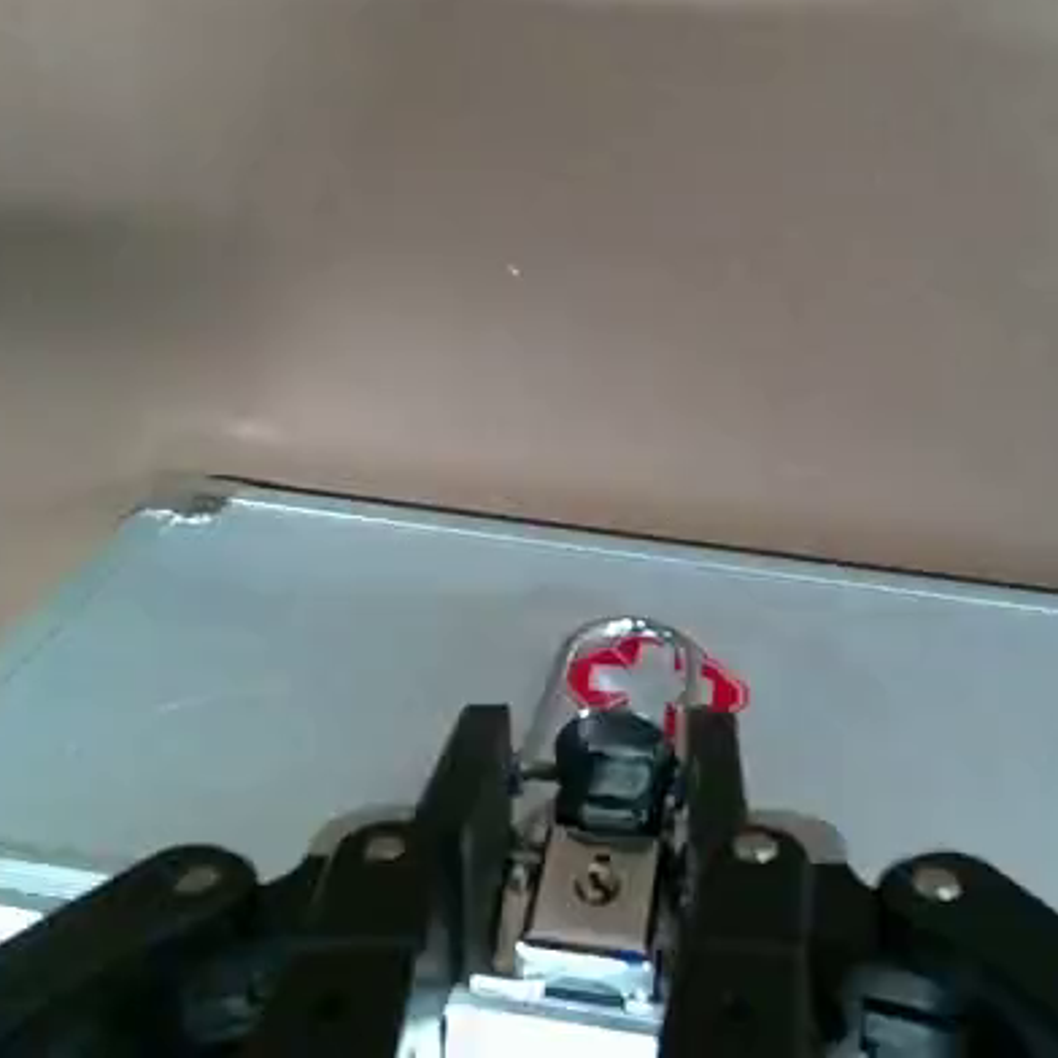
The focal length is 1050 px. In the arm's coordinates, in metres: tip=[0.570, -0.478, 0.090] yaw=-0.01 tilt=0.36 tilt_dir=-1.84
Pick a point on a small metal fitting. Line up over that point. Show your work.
Small metal fitting: at (600, 894)
Spot straight below the gripper: (602, 764)
Error right in the picture ≈ 0.003 m
Error up in the picture ≈ 0.000 m
Picture right, in the arm's axes = (cos(yaw), sin(yaw)) = (cos(-0.01), sin(-0.01)) = (1.000, -0.010)
Picture up, in the arm's axes = (-sin(yaw), cos(yaw)) = (0.010, 1.000)
Move = error right · picture right + error up · picture up = 0.003 · (1.000, -0.010) + 0.000 · (0.010, 1.000) = (0.003, 0.000) m
New position = tip + move = (0.570, -0.478) + (0.003, 0.000) = (0.573, -0.478) m
Length of the move = √(0.003² + 0.000²) = 0.003 m
Lined up already (within 0.02 m)? 0.003 < 0.02, so yes
